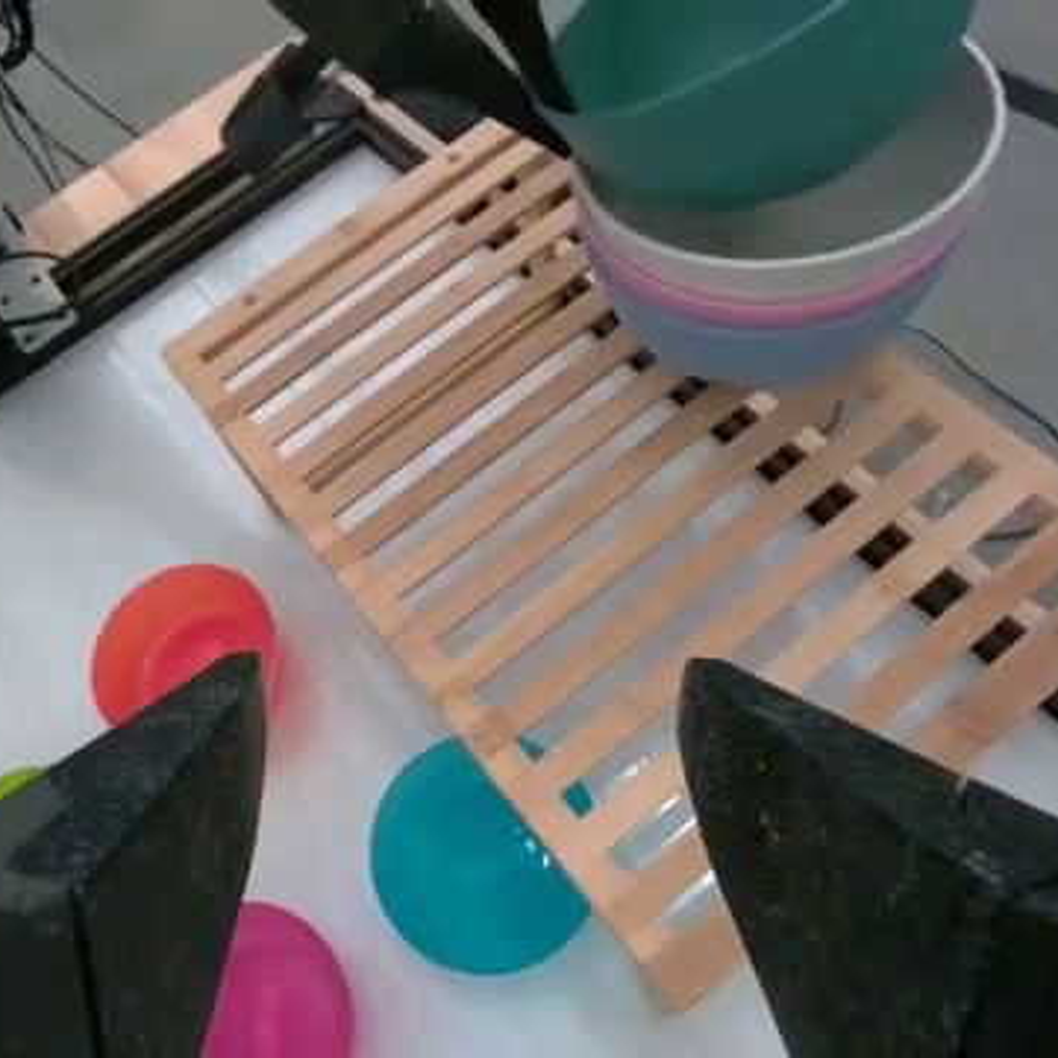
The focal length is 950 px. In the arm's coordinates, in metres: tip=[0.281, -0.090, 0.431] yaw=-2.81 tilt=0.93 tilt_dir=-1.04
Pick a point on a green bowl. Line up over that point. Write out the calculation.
Green bowl: at (742, 92)
Where the gripper would land: (639, 1018)
Offset right in the image ≈ 0.071 m
Offset up in the image ≈ 0.216 m
Image right, in the arm's axes = (cos(yaw), sin(yaw)) = (cos(-2.81), sin(-2.81)) = (-0.946, -0.326)
Image up, in the arm's axes = (-sin(yaw), cos(yaw)) = (0.326, -0.946)
Move = offset right × image right + offset up × image up = 0.071 × (-0.946, -0.326) + 0.216 × (0.326, -0.946) = (0.003, -0.227) m
Goal = tip + move = (0.281, -0.090) + (0.003, -0.227) = (0.284, -0.317) m
Length of the move = √(0.003² + (-0.227)²) = 0.227 m
Lined up to begin with (within 0.02 m)? 0.227 ≥ 0.02, so no
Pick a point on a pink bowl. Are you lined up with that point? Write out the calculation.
Pink bowl: at (721, 310)
Where the gripper would land: (639, 1018)
Offset right in the image ≈ 0.067 m
Offset up in the image ≈ 0.217 m
Image right, in the arm's axes = (cos(yaw), sin(yaw)) = (cos(-2.81), sin(-2.81)) = (-0.946, -0.326)
Image up, in the arm's axes = (-sin(yaw), cos(yaw)) = (0.326, -0.946)
Move = offset right × image right + offset up × image up = 0.067 × (-0.946, -0.326) + 0.217 × (0.326, -0.946) = (0.007, -0.227) m
Goal = tip + move = (0.281, -0.090) + (0.007, -0.227) = (0.288, -0.317) m
Length of the move = √(0.007² + (-0.227)²) = 0.227 m
Lined up (within 0.02 m)? 0.227 ≥ 0.02, so no
